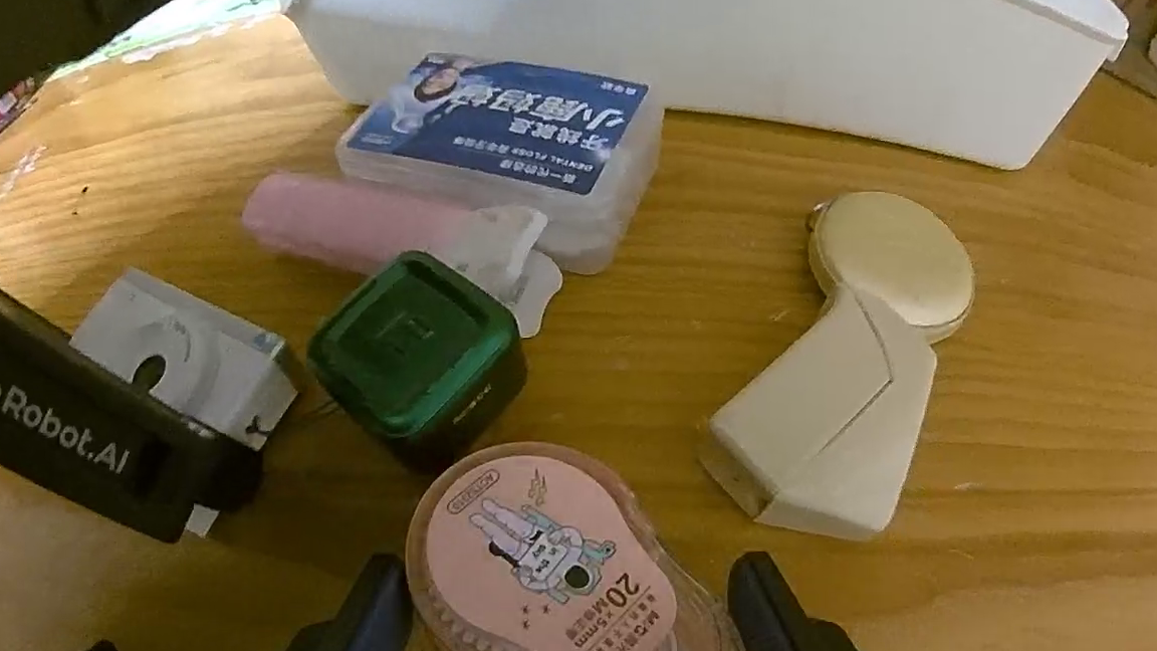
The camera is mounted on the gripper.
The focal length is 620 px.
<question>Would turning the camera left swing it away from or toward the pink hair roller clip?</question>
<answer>toward</answer>
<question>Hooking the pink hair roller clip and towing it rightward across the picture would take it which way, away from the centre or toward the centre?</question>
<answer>toward the centre</answer>
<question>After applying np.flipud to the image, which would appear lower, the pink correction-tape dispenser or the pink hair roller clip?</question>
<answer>the pink hair roller clip</answer>
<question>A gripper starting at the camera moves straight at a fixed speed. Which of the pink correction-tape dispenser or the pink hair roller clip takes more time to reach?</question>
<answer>the pink hair roller clip</answer>
